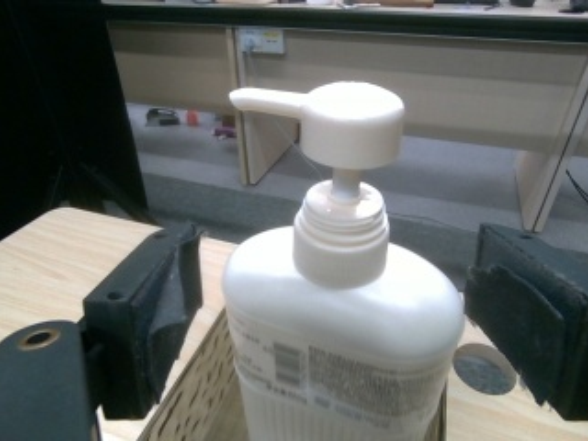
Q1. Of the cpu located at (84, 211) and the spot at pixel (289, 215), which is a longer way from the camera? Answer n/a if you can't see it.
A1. n/a

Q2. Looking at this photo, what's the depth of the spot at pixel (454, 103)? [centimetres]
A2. 132.4 cm

